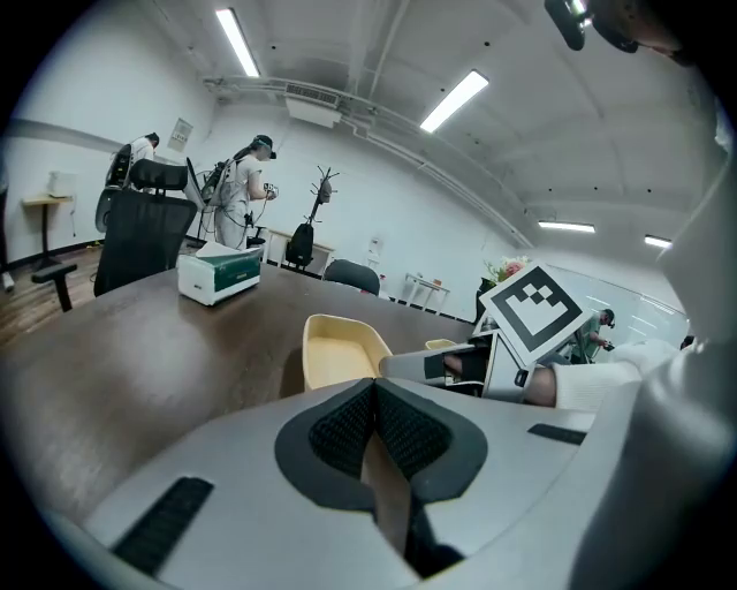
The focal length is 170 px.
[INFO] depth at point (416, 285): 116.6 inches
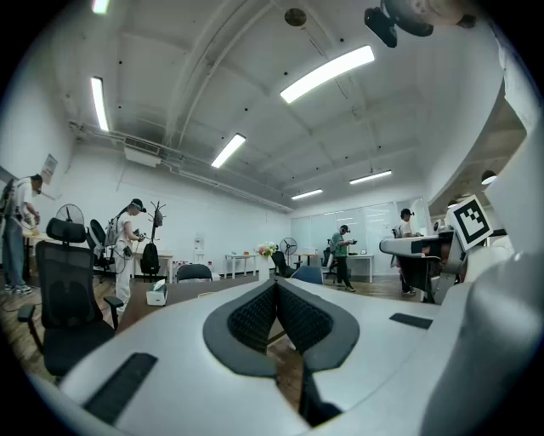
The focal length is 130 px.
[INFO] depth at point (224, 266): 138.8 inches
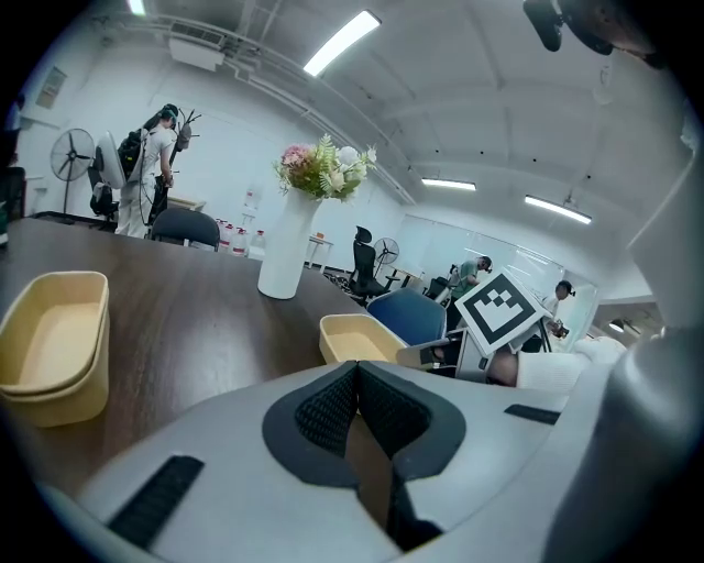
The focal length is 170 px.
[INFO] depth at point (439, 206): 157.9 inches
